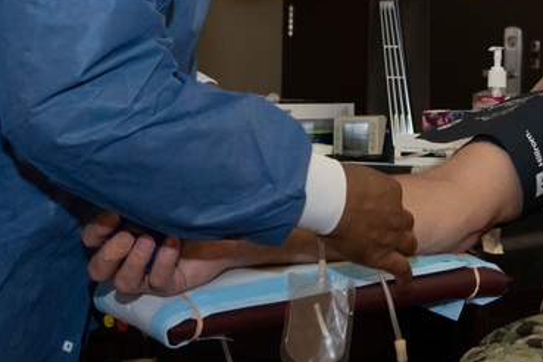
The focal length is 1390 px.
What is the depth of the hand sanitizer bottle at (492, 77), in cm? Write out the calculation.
Opposite edges: (501, 46), (481, 108)
True size ≈ 12.7 cm
Apparent size = sqrt((501 - 481)^2 + (108 - 46)^2) = 65 px
Depth = focal length * true size / apparent size = 1390 * 12.7 / 65 = 271.6 cm
